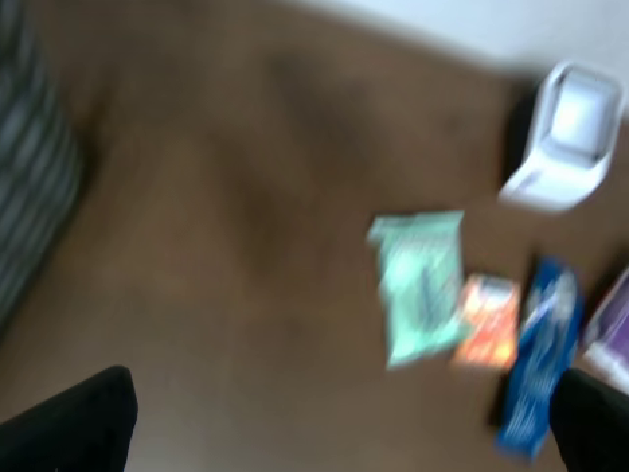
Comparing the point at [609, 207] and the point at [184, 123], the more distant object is the point at [609, 207].
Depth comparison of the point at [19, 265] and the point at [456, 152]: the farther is the point at [456, 152].
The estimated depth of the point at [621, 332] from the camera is 39 centimetres.
